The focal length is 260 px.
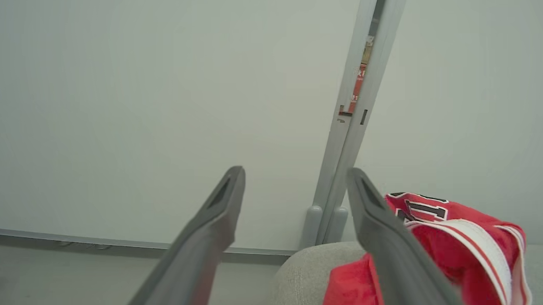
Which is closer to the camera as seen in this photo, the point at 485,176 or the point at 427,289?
the point at 427,289

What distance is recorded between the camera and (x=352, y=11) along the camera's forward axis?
1.581 ft

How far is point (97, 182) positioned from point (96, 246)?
26.0 cm

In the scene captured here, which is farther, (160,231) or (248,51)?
(160,231)

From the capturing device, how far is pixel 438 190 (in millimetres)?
628

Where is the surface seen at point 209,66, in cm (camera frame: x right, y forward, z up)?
(-11.9, 51.7, 16.6)

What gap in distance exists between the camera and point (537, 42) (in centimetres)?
48.6

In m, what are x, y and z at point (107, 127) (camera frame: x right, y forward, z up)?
(-0.344, 0.556, 0.051)

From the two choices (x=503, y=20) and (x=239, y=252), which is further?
(x=239, y=252)

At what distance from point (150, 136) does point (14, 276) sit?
51.8 cm

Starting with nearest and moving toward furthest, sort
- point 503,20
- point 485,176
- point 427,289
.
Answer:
point 427,289 → point 503,20 → point 485,176

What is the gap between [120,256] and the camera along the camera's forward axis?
2.341ft

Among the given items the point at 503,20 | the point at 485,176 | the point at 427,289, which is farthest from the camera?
the point at 485,176

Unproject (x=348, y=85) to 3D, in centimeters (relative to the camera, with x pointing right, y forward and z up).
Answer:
(16.2, 53.4, 14.0)

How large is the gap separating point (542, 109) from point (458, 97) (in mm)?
224

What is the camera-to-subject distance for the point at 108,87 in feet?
1.728

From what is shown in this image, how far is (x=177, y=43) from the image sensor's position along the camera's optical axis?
0.500 meters

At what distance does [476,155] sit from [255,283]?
664 millimetres

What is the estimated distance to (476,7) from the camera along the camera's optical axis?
467 millimetres

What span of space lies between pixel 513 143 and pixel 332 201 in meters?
0.468

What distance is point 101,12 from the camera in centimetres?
47.7

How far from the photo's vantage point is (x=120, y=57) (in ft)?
1.664

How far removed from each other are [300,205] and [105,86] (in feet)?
1.620
